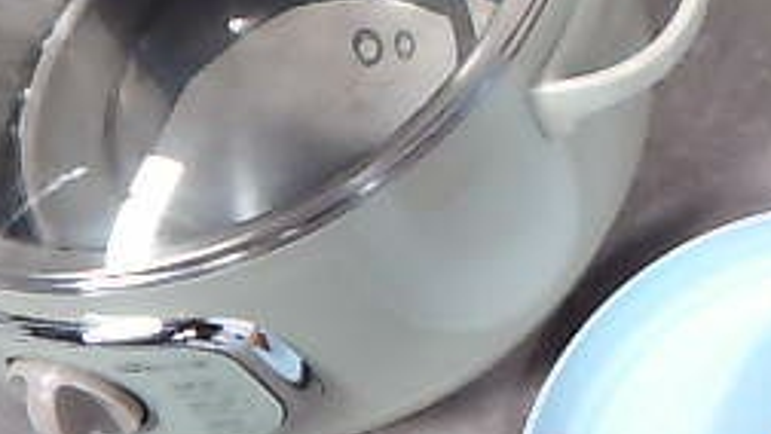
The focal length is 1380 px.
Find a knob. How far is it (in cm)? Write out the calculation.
Position in the image: (78, 404)
Edges: (19, 389), (138, 429)
Apparent size = √((138 − 19)² + (429 − 389)²) = 126 px
Physical size ≈ 3.4 cm
Depth = focal length × physical size ÷ apparent size = 1380 × 3.4 ÷ 126 = 37.2 cm
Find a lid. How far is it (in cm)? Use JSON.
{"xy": [65, 29], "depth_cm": 48.1}
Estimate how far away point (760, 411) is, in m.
0.42
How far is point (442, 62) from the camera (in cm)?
48.6
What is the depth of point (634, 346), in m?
0.43
